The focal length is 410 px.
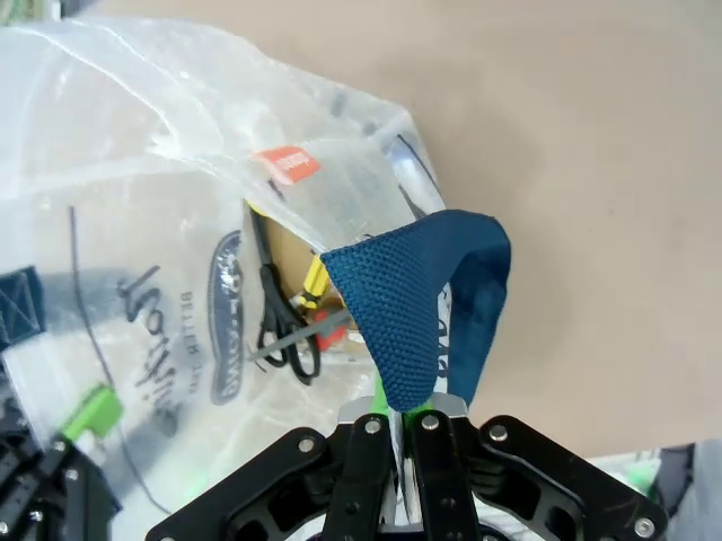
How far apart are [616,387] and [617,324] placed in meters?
0.079

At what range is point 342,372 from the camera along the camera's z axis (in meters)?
0.405

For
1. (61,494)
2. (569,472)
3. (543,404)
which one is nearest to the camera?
(569,472)

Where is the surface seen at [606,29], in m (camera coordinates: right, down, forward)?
(0.211, -0.216, 0.259)

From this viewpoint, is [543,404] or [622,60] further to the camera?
[543,404]

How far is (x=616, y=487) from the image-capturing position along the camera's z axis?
0.229 feet

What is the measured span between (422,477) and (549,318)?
0.321 meters

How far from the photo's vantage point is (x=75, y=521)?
0.114 metres

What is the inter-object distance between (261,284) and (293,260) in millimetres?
39

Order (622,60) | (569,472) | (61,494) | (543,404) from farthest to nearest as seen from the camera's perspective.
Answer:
(543,404), (622,60), (61,494), (569,472)

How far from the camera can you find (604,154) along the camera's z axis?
0.979ft

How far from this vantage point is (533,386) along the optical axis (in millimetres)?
386

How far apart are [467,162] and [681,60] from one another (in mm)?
242

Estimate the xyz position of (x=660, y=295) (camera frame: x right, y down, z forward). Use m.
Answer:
(0.296, 0.017, 0.328)

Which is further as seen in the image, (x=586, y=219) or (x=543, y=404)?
(x=543, y=404)

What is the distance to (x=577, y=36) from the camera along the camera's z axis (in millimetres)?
268

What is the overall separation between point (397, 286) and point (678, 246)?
0.365 meters

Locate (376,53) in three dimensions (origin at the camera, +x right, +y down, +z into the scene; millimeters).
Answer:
(12, -190, 308)

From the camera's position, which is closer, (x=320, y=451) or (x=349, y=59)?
(x=320, y=451)

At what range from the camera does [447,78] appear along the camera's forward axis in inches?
12.00

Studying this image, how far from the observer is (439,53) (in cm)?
29.9

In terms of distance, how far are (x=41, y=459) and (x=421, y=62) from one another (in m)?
0.373

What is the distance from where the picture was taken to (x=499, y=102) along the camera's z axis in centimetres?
30.3
